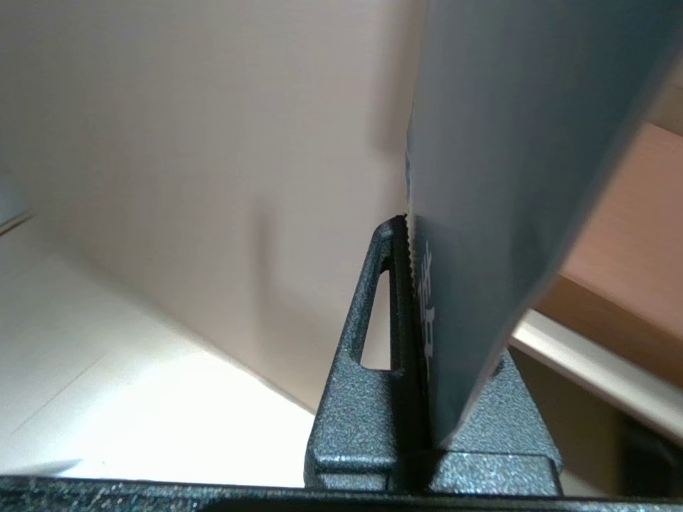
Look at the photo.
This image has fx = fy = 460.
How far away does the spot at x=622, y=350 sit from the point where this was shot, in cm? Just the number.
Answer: 57.5
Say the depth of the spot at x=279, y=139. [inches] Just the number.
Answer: 19.0
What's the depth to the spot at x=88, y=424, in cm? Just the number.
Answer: 90.6
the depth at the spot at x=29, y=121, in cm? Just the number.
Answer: 82.0
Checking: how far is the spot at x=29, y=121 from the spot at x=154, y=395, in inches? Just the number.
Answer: 21.9
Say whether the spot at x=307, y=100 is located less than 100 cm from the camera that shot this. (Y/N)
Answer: Y.
